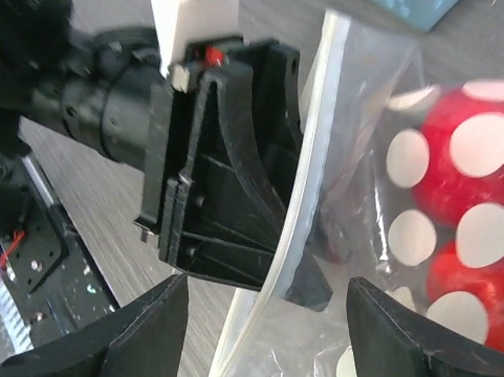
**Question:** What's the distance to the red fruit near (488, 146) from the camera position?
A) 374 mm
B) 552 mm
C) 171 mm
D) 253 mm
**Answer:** C

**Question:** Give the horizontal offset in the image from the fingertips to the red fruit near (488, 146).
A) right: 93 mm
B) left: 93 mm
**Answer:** A

